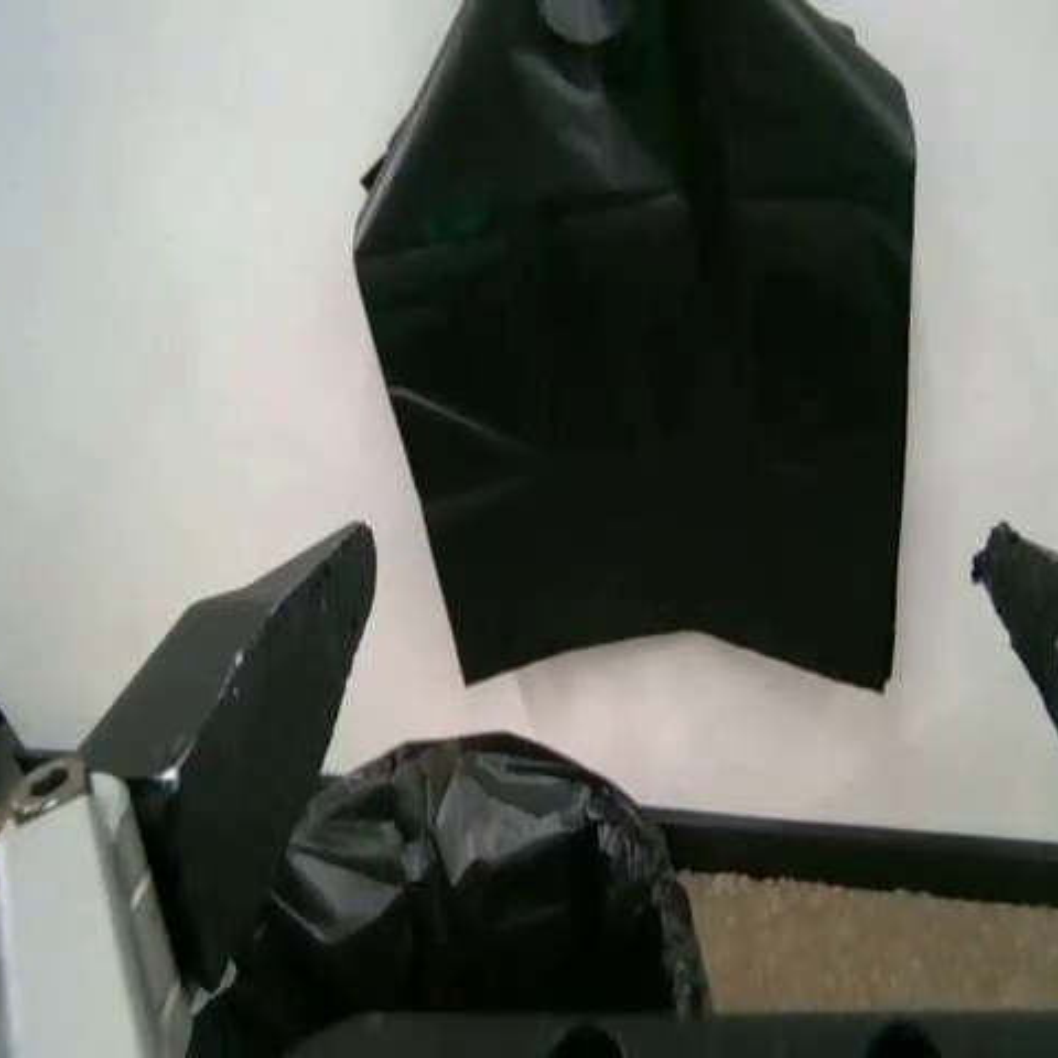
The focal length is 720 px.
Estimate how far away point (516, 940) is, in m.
0.378
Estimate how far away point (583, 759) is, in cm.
62.2
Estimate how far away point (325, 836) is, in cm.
38.1
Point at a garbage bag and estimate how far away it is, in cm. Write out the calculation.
Position in the image: (638, 221)
Edges: (376, 336), (907, 345)
Apparent span = sqrt((907 - 376)^2 + (345 - 336)^2) = 531 px
Physical span: about 29.8 cm
Depth = focal length * physical span / apparent span = 720 * 29.8 / 531 = 40.4 cm
